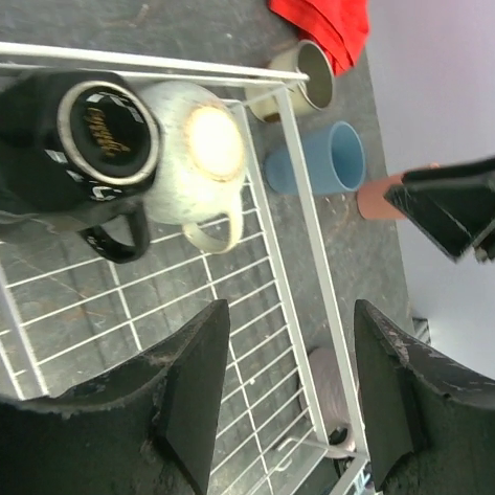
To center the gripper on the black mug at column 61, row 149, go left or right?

left

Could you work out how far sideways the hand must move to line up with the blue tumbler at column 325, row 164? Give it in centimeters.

right by 3.6 cm

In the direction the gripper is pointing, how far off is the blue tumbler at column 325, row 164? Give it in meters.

0.269 m

